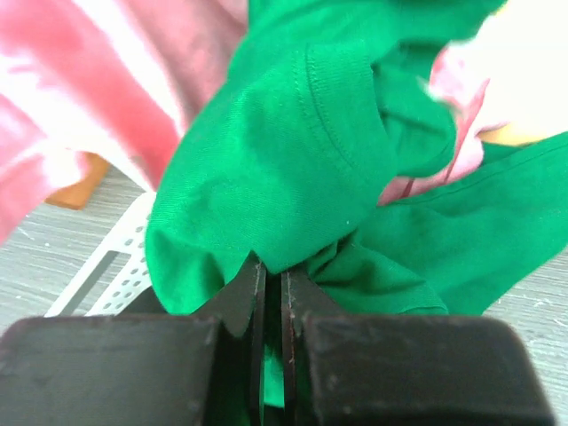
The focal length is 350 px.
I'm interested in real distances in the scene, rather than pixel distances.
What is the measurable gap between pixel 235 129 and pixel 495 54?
28.8 cm

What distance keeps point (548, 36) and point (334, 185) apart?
30.2 cm

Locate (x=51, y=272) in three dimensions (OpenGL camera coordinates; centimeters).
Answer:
(-27.4, -6.7, -41.6)

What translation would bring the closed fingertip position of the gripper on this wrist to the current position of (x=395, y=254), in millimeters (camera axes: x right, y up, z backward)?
(73, -5, -63)

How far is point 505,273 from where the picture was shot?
0.231 metres

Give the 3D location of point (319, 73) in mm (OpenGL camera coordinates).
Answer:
(12, 45, -108)

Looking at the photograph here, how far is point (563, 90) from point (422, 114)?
8.43 inches

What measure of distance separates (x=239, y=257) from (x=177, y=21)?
108mm

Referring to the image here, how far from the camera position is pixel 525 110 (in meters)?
0.274

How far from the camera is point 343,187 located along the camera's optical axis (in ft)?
0.391

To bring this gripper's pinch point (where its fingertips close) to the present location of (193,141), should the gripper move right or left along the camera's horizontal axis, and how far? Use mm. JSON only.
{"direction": "left", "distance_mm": 31}

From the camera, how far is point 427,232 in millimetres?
222

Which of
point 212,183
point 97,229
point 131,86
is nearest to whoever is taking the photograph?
point 212,183

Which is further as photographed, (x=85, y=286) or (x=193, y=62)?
(x=85, y=286)

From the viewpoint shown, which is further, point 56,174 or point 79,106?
point 56,174

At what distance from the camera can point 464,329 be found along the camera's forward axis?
0.033 metres

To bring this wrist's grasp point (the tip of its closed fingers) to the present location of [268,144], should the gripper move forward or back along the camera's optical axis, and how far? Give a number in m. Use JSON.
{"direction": "back", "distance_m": 0.037}

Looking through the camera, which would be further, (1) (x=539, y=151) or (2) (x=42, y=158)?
(1) (x=539, y=151)

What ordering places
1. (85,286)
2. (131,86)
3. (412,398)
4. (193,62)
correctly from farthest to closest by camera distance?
(85,286) → (193,62) → (131,86) → (412,398)

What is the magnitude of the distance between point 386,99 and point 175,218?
0.098m

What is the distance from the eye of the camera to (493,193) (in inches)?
9.27

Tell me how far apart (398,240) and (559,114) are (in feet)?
0.590

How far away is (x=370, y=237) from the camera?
20.8 cm

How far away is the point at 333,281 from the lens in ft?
0.480

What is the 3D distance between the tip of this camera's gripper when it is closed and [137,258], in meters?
0.218

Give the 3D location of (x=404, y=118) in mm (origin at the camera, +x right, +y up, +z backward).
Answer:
(53, 42, -148)

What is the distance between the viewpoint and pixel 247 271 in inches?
4.53
